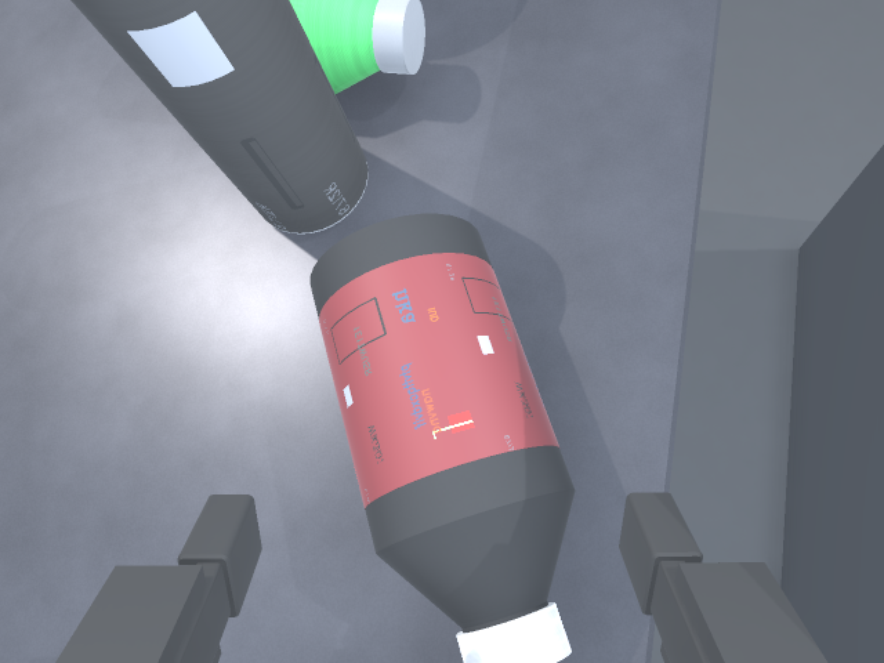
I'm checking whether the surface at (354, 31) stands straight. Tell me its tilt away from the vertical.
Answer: 42°
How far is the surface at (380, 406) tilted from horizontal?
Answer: 26°
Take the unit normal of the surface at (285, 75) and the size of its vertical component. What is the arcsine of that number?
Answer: 0°
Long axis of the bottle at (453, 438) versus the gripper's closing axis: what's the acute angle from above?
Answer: 73°
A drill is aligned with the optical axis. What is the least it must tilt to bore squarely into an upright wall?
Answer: 68°
